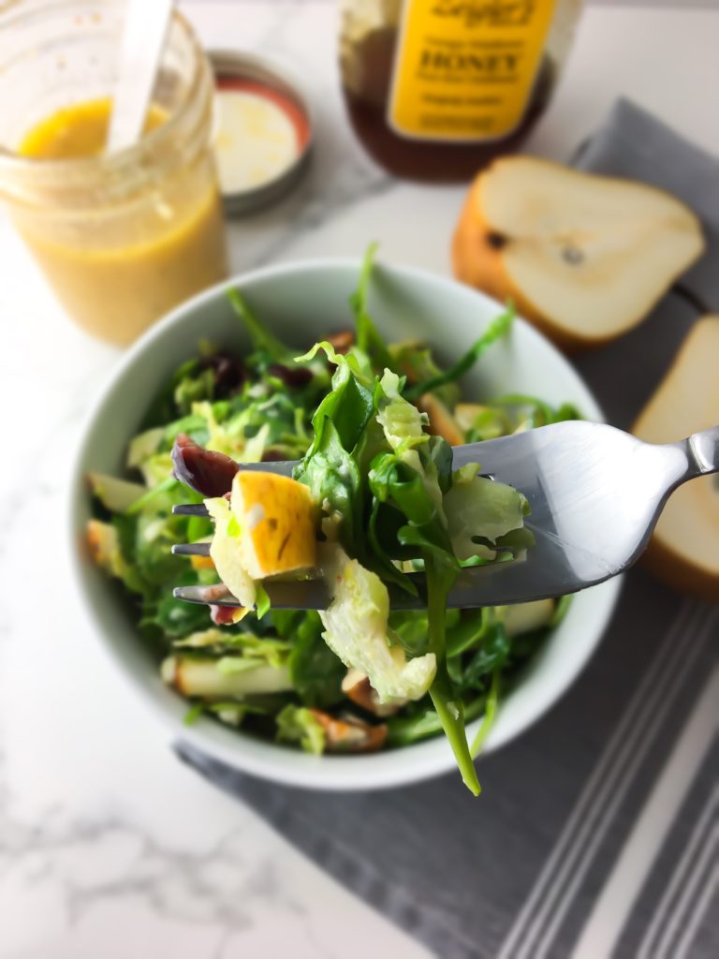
The dried cranberry at (202,467) is at a depth of 27.0 centimetres.
The additional distance from the camera to the jar lid at (256,130), beyond the white ceramic bowl at (301,325), is 7.6 centimetres.
The pear slice at (571,246) appears at a camera distance of 42.1 centimetres.
